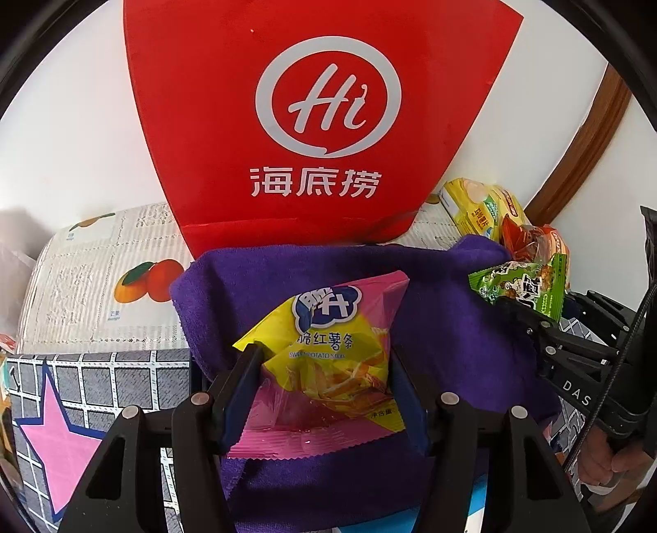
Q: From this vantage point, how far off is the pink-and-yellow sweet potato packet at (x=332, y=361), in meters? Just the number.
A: 0.094
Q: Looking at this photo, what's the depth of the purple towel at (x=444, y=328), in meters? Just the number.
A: 0.217
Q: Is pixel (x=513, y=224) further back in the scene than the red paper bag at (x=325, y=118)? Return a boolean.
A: true
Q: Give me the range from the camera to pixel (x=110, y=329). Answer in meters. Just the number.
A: 0.169
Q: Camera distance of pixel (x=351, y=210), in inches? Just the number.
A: 8.0
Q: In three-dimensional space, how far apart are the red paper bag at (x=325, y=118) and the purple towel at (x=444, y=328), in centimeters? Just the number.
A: 20.2
